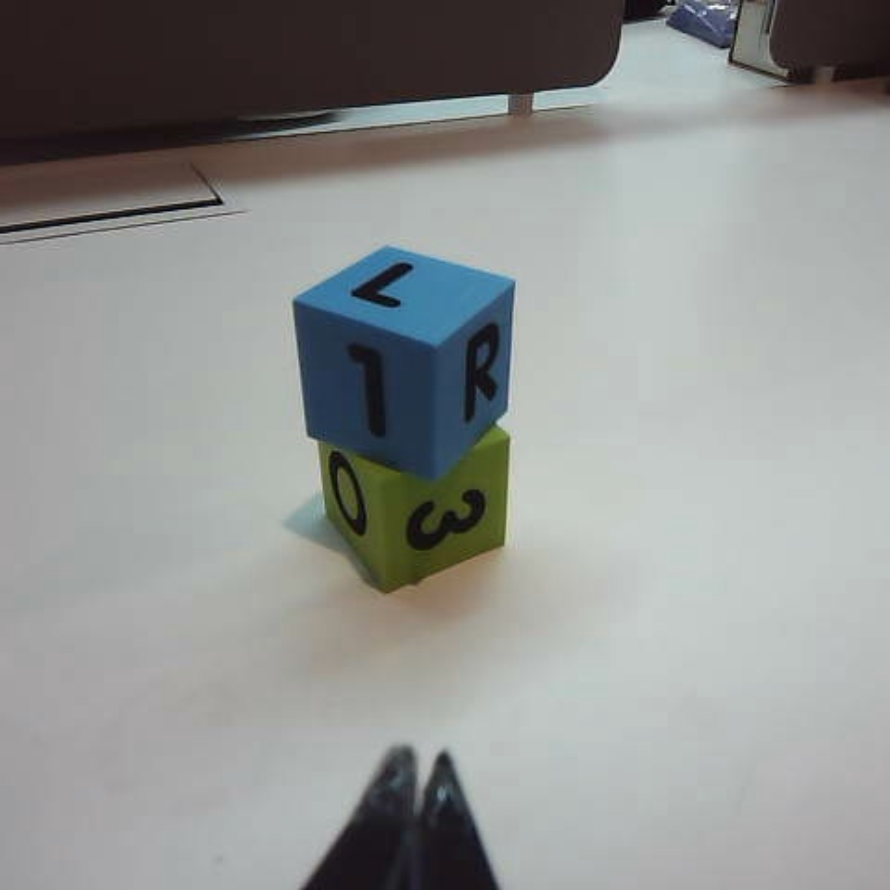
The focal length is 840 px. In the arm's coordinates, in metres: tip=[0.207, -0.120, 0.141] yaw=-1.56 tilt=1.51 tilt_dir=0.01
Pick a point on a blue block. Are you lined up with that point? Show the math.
Blue block: pixel (405, 334)
Going straight down, the gripper lands: below the picture
Error right in the picture: about -0.020 m
Error up in the picture: about 0.158 m
Picture right, in the arm's axes = (cos(yaw), sin(yaw)) = (cos(-1.56), sin(-1.56)) = (0.011, -1.000)
Picture up, in the arm's axes = (-sin(yaw), cos(yaw)) = (1.000, 0.011)
Move = error right * picture right + error up * picture up = -0.020 * (0.011, -1.000) + 0.158 * (1.000, 0.011) = (0.158, 0.022) m
New position = tip + move = (0.207, -0.120) + (0.158, 0.022) = (0.365, -0.098) m
Length of the move = sqrt(0.158^2 + 0.022^2) = 0.160 m
Lined up (within 0.02 m)? 0.160 >= 0.02, so no
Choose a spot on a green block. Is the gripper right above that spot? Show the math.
Green block: pixel (412, 527)
Going straight down, the gripper lands: below the picture
Error right in the picture: about -0.022 m
Error up in the picture: about 0.164 m
Picture right, in the arm's axes = (cos(yaw), sin(yaw)) = (cos(-1.56), sin(-1.56)) = (0.011, -1.000)
Picture up, in the arm's axes = (-sin(yaw), cos(yaw)) = (1.000, 0.011)
Move = error right * picture right + error up * picture up = -0.022 * (0.011, -1.000) + 0.164 * (1.000, 0.011) = (0.164, 0.024) m
New position = tip + move = (0.207, -0.120) + (0.164, 0.024) = (0.371, -0.096) m
Length of the move = sqrt(0.164^2 + 0.024^2) = 0.166 m
Lined up (within 0.02 m)? 0.166 >= 0.02, so no
